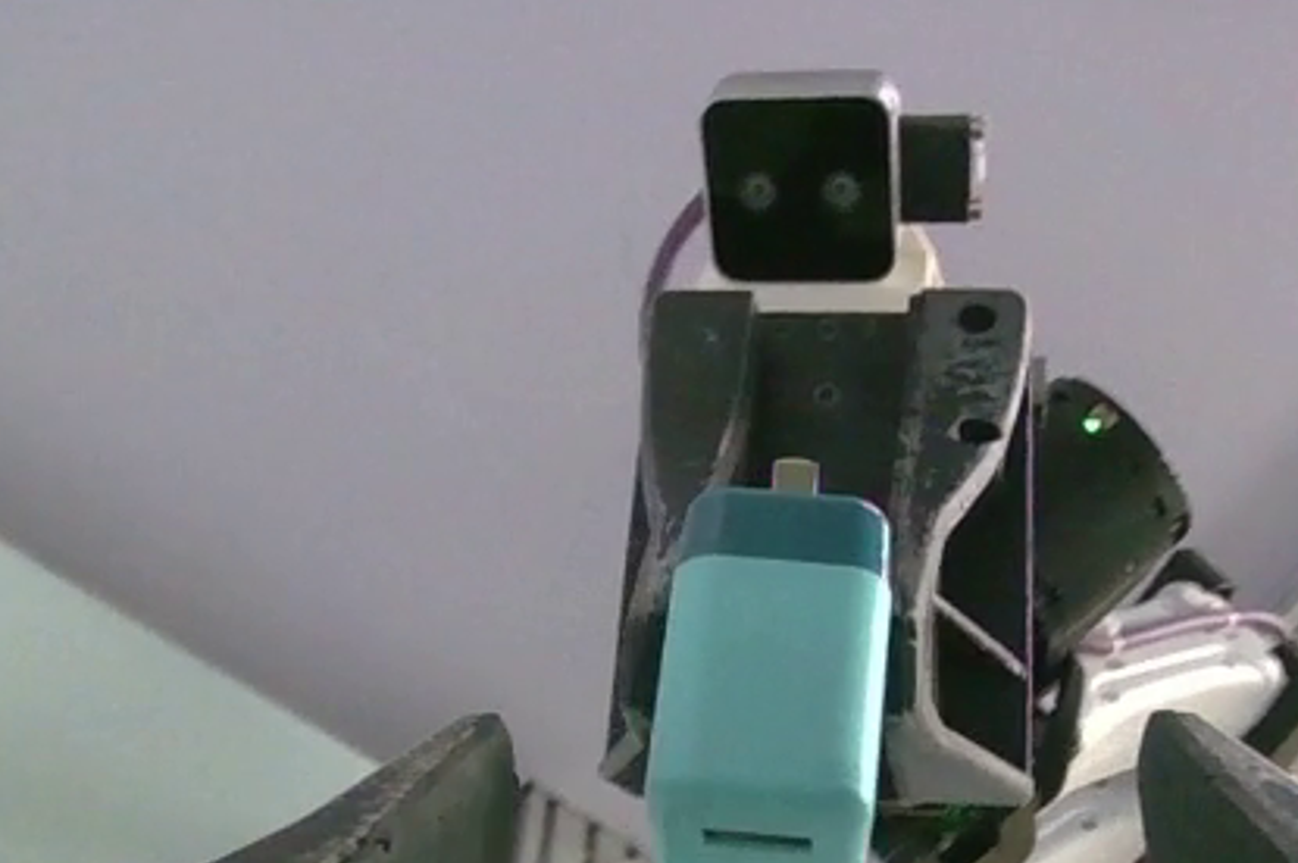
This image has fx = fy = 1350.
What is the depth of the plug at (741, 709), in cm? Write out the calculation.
True size ≈ 2.6 cm
Opposite edges: (656, 704), (880, 718)
Size in the image = √((880 − 656)² + (718 − 704)²) = 224 px
Distance = focal length × true size / size in the image = 1350 × 2.6 / 224 = 15.7 cm
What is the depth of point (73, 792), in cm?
56.0
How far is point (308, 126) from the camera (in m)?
0.671
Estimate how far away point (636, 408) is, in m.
0.748
